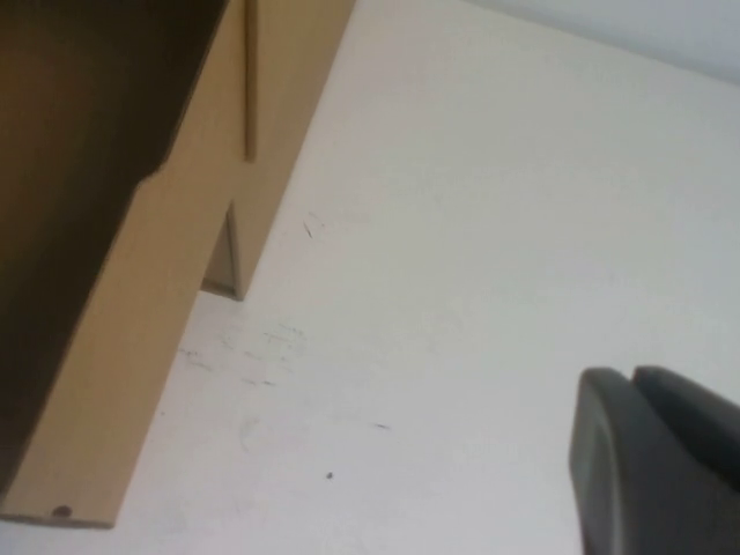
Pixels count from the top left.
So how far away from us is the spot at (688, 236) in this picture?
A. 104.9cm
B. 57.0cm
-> B.
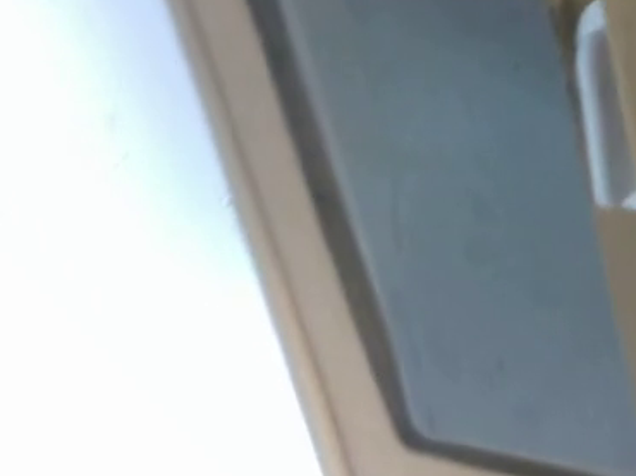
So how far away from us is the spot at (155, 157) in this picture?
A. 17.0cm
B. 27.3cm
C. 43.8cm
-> B.
